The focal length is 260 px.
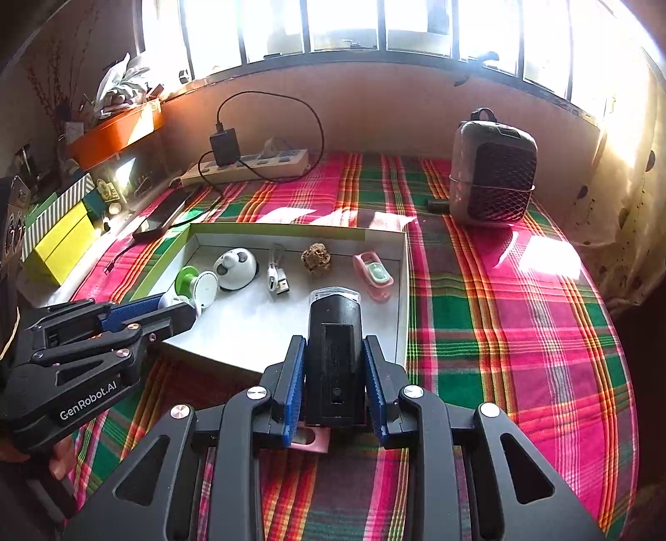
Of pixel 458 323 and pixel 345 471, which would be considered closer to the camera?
pixel 345 471

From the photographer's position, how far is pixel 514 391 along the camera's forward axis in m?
0.145

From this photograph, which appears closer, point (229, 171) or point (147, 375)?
point (147, 375)

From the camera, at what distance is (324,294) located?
0.406 ft

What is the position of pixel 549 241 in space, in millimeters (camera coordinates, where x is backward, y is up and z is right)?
(-261, 53, 308)

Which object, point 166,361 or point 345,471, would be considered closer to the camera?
point 345,471

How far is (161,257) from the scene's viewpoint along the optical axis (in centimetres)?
22.4

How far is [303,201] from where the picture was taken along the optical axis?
0.344 m

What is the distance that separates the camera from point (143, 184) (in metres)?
0.452

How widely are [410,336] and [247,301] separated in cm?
14.4

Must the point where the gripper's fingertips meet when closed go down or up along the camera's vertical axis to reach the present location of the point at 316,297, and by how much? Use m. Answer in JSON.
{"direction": "up", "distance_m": 0.027}

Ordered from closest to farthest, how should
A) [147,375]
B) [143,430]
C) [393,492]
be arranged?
[393,492]
[143,430]
[147,375]

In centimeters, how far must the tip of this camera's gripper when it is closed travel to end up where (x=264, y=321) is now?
9.7

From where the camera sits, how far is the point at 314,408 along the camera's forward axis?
0.315ft

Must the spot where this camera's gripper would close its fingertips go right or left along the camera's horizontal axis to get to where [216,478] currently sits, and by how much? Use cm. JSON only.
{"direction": "left", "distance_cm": 2.8}

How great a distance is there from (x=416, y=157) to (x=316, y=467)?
514 mm

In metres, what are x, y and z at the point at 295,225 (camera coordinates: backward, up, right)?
(-0.238, 0.051, -0.034)

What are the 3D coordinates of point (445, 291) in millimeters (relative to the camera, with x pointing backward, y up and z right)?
(-217, -11, 104)

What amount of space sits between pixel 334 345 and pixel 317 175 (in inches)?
14.01

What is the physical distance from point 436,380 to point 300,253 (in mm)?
174

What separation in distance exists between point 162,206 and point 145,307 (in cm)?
32.5

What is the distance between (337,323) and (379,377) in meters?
0.034

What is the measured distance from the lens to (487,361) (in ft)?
0.543

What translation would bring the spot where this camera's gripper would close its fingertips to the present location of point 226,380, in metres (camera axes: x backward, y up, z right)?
(-0.043, -0.041, -0.080)

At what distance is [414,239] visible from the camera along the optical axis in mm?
272

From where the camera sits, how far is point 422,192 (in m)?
0.347

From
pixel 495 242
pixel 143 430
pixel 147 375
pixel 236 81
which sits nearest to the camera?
pixel 143 430
